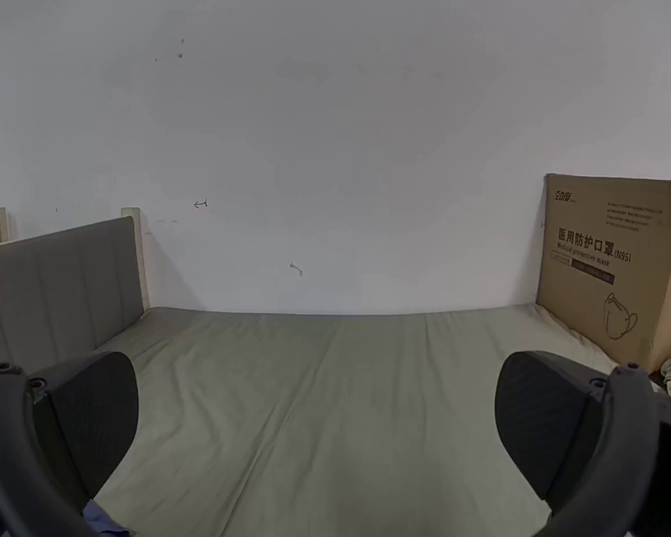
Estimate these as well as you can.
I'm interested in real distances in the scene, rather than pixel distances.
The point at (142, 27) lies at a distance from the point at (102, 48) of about 0.208 m.
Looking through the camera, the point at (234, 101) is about 0.961 m away.
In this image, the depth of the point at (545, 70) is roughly 0.911 m.
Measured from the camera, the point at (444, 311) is 1.150 m away.
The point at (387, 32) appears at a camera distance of 0.892 m.
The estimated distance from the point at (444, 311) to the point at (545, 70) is 0.980 m.
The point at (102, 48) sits 0.874 m from the camera.
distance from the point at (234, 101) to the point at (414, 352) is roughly 0.967 m
